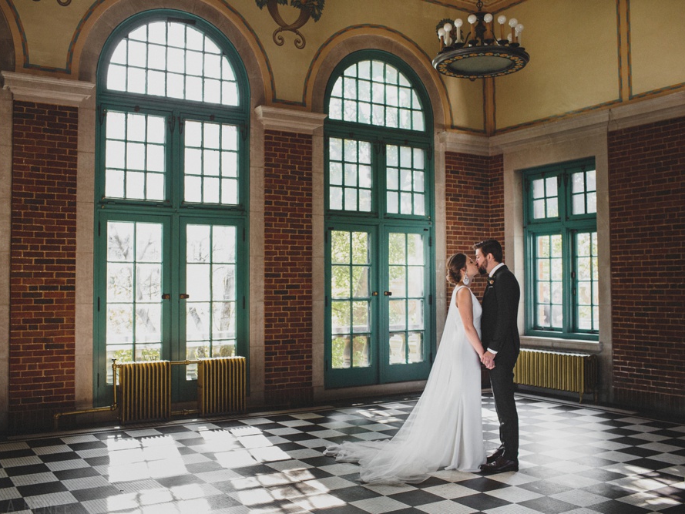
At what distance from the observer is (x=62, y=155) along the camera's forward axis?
6758mm

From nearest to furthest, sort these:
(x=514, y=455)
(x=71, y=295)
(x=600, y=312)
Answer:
(x=514, y=455) < (x=71, y=295) < (x=600, y=312)

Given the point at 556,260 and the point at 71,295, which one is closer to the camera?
the point at 71,295

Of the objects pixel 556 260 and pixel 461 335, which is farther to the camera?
pixel 556 260

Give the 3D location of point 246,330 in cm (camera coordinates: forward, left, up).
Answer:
(772, 113, -87)

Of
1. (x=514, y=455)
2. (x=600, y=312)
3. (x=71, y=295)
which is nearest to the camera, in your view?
(x=514, y=455)

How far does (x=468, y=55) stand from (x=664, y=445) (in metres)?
4.16

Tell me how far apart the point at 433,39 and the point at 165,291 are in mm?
5219

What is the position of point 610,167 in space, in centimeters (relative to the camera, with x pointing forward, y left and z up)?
(803, -329, 110)

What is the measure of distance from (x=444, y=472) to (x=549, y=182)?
5.26m

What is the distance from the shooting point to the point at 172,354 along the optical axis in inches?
287

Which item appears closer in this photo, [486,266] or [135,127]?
[486,266]

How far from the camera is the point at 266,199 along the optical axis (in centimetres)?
786

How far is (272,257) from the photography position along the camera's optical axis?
25.8ft

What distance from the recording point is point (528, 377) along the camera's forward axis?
873 cm

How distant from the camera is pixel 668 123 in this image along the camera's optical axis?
7465 mm

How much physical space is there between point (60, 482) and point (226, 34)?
5249mm

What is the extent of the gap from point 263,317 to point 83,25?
3.76 meters

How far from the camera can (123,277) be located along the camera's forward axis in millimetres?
7101

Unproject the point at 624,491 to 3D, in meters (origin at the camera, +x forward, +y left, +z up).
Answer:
(4.62, -1.99, -1.66)

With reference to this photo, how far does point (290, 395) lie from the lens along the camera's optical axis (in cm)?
793

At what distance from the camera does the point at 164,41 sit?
742 centimetres

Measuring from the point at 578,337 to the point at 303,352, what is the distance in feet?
11.8
